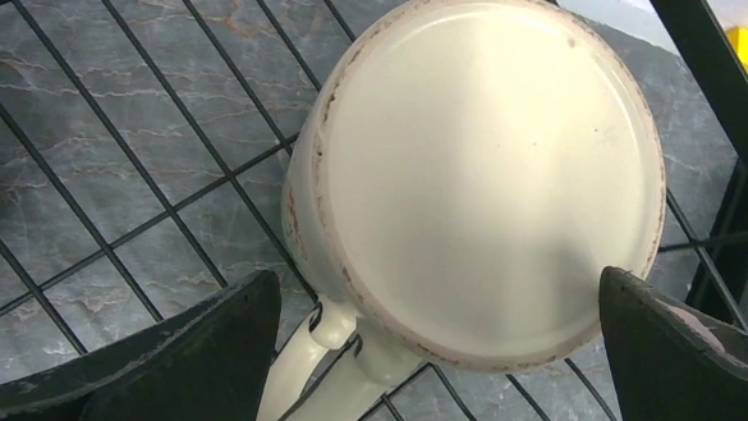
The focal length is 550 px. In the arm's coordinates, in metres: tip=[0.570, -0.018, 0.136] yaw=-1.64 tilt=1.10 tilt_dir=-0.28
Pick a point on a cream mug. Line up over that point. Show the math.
Cream mug: at (475, 177)
Spot straight below the gripper: (437, 283)
Gap right in the image ≈ 0.003 m
Gap up in the image ≈ 0.025 m
Image right, in the arm's axes = (cos(yaw), sin(yaw)) = (cos(-1.64), sin(-1.64)) = (-0.069, -0.998)
Image up, in the arm's axes = (-sin(yaw), cos(yaw)) = (0.998, -0.069)
Move = gap right × image right + gap up × image up = 0.003 × (-0.069, -0.998) + 0.025 × (0.998, -0.069) = (0.025, -0.005) m
Goal = tip + move = (0.570, -0.018) + (0.025, -0.005) = (0.595, -0.023) m
Length of the move = √(0.025² + (-0.005)²) = 0.025 m
Lined up before the move (within 0.02 m)? 0.025 ≥ 0.02, so no
